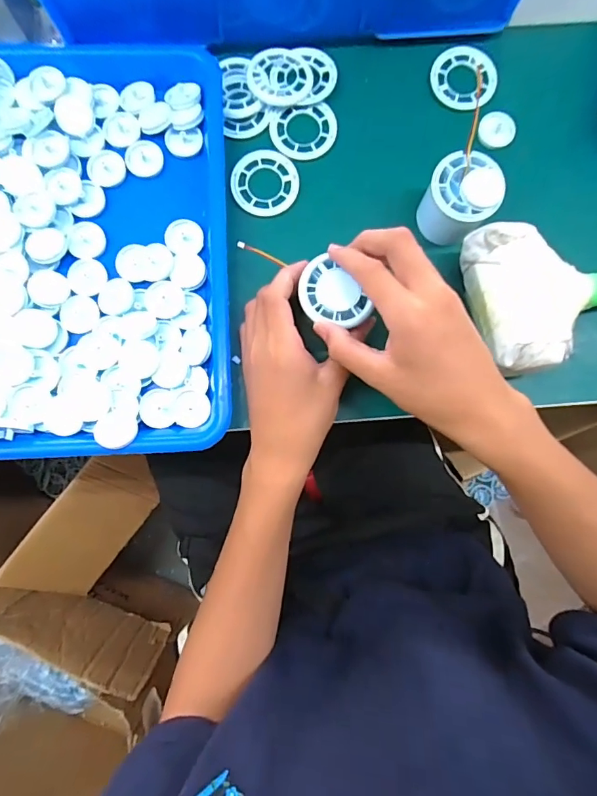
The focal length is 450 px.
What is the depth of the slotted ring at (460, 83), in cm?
40.1
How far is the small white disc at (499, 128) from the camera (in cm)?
39.6
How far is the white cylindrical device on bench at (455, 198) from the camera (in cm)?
36.8
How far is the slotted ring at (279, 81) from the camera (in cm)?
39.1
